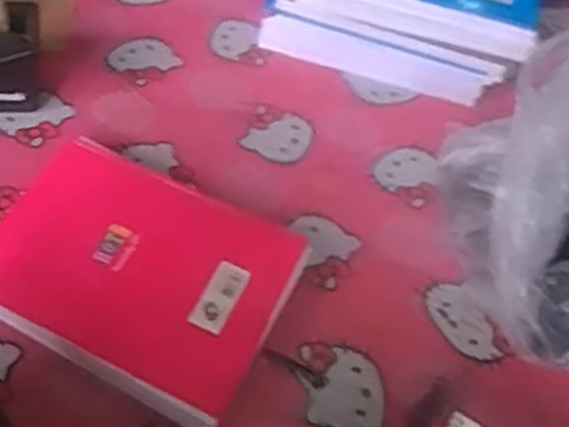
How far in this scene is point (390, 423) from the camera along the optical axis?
72.4 centimetres

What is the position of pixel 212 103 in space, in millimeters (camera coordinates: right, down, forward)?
(-81, -123, 936)

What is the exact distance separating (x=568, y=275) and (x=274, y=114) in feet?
1.088

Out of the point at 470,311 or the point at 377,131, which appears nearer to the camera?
the point at 470,311

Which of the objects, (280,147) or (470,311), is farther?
(280,147)

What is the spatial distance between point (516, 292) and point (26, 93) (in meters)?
0.507

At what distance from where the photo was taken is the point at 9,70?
0.816 m

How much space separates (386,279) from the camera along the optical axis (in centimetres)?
82.2

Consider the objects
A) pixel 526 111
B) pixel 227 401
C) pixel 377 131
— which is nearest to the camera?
pixel 227 401

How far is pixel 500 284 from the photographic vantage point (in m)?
0.786

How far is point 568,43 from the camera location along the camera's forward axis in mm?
846

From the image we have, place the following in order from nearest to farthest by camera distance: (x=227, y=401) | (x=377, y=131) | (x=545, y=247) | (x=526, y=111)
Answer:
(x=227, y=401)
(x=545, y=247)
(x=526, y=111)
(x=377, y=131)

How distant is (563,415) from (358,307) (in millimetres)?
182

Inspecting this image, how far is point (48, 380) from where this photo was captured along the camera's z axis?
0.674m

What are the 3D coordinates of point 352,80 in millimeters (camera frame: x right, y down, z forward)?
(77, -157, 1003)

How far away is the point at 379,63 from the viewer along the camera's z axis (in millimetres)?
987

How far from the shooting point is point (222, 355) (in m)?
0.707

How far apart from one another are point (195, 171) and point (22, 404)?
1.017 feet

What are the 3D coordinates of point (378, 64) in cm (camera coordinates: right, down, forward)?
(10.5, -17.2, 98.8)

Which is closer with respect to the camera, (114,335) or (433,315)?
(114,335)

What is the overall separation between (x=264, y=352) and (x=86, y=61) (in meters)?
0.411

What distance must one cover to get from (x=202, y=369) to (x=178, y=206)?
0.170 meters

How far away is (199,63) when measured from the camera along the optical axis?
38.71 inches
